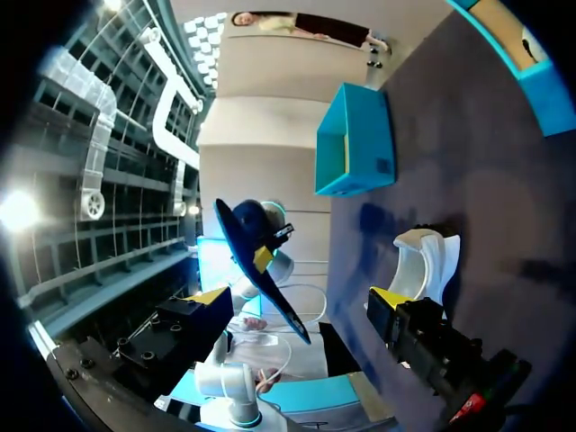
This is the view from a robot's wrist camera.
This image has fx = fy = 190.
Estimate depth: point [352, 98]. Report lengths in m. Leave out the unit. 0.436
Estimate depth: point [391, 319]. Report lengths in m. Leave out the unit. 0.074
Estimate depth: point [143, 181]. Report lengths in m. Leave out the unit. 3.864
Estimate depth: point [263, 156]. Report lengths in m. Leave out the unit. 1.700
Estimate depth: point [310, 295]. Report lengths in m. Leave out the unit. 2.111
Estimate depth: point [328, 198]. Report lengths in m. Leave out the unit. 2.048
